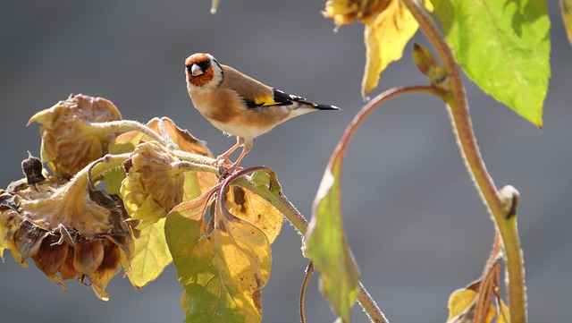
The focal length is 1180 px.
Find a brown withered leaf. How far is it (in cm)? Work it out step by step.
Position in the image: (180, 136)
Endpoints: (151, 119), (212, 156)
Span in the image = √((212 - 151)² + (156 - 119)²) = 71 px
Actual span ≈ 5.3 cm
Distance = focal length × actual span / span in the image = 1180 × 5.3 / 71 = 88.1 cm
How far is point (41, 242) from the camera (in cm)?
76.9
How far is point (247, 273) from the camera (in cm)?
75.5
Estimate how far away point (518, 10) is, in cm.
64.9
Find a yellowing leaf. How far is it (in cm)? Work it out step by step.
Position in the image: (149, 255)
Endpoints: (138, 287), (162, 218)
Span in the image = √((162 - 138)² + (287 - 218)²) = 73 px
Actual span ≈ 5.4 cm
Distance = focal length × actual span / span in the image = 1180 × 5.4 / 73 = 87.3 cm
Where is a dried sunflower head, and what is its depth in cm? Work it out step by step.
Position in the image: (75, 132)
Endpoints: (47, 164), (105, 99)
Span in the image = √((105 - 47)² + (164 - 99)²) = 87 px
Actual span ≈ 6.2 cm
Distance = focal length × actual span / span in the image = 1180 × 6.2 / 87 = 84.1 cm
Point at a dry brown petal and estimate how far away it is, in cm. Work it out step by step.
Position in the image: (51, 255)
Endpoints: (46, 275), (57, 235)
Span in the image = √((57 - 46)² + (275 - 235)²) = 41 px
Actual span ≈ 2.7 cm
Distance = focal length × actual span / span in the image = 1180 × 2.7 / 41 = 77.7 cm
